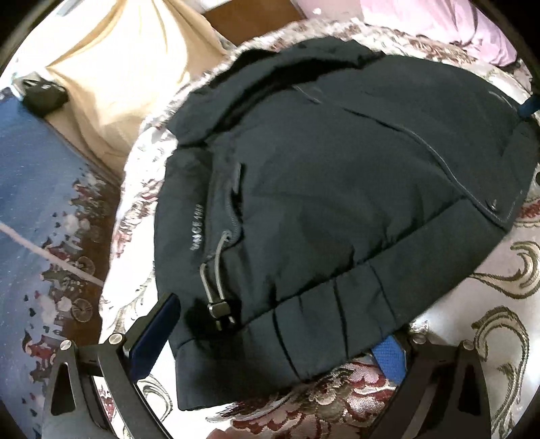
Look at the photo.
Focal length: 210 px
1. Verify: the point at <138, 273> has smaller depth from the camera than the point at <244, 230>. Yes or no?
No.
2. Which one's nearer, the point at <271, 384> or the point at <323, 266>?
The point at <271, 384>.
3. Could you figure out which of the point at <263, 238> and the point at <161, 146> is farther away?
The point at <161, 146>.
